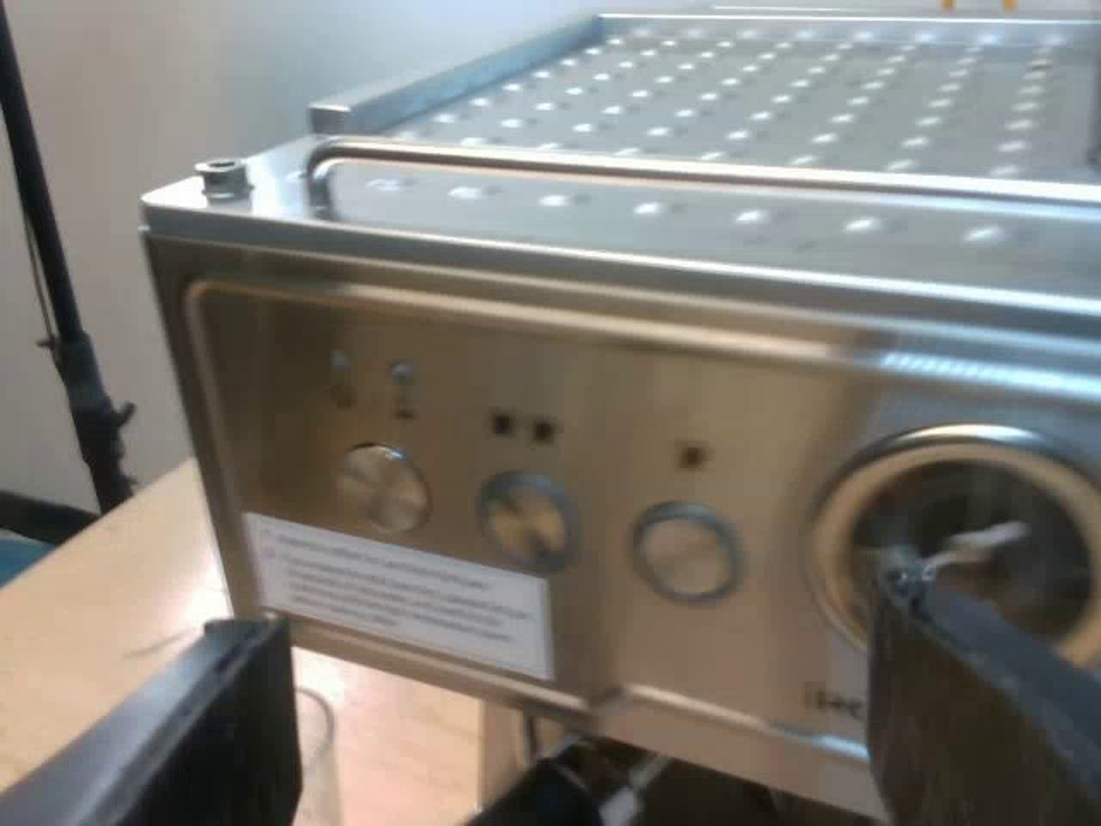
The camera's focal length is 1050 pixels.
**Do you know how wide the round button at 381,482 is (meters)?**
0.019 meters

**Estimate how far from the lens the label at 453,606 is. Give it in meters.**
0.207 meters

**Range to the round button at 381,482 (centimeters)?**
19.9 centimeters

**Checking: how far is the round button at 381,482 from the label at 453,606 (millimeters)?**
29 millimeters

